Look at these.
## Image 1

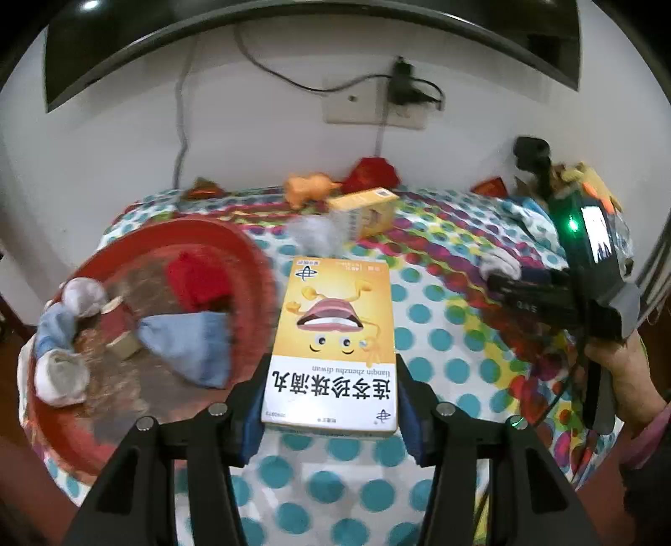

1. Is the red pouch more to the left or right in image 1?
left
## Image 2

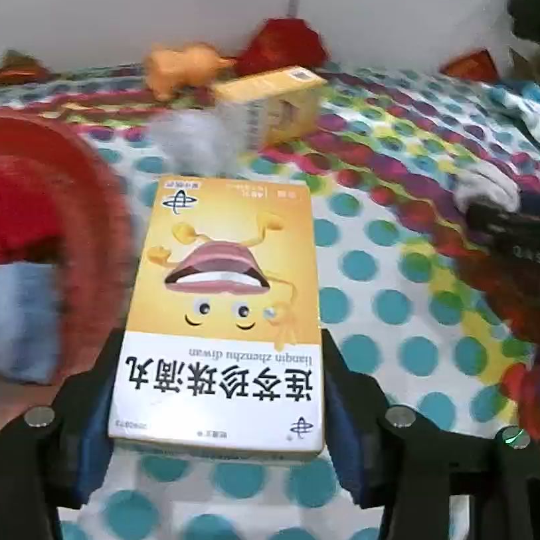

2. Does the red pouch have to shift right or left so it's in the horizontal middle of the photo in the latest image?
right
